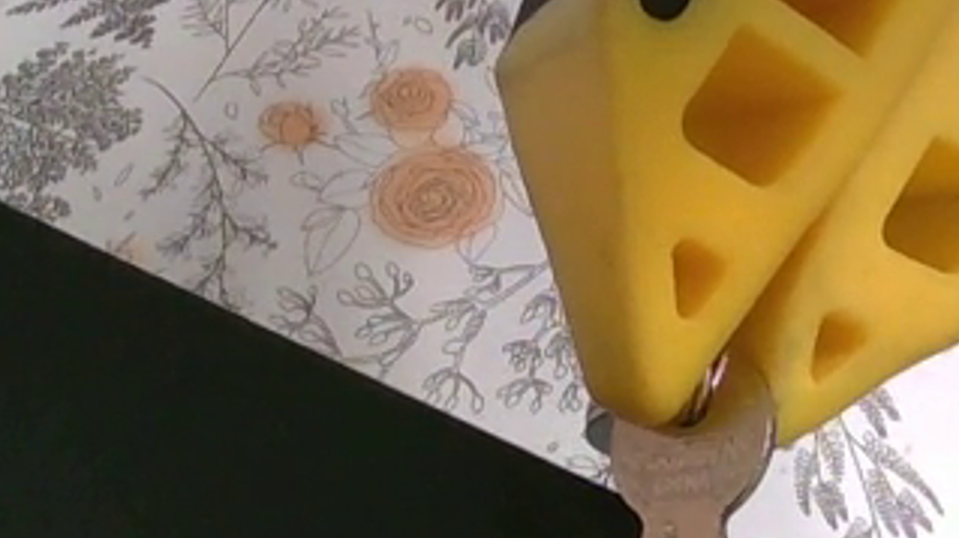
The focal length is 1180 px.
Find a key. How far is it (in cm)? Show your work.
Pixel: (683, 473)
Edges: (608, 458), (768, 458)
Size in the image = 768 - 608 = 160 px
Real size ≈ 1.4 cm
Depth = focal length · real size / size in the image = 1180 · 1.4 / 160 = 10.3 cm
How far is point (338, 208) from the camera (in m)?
0.357
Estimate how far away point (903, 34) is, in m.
0.095
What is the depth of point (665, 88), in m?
0.092
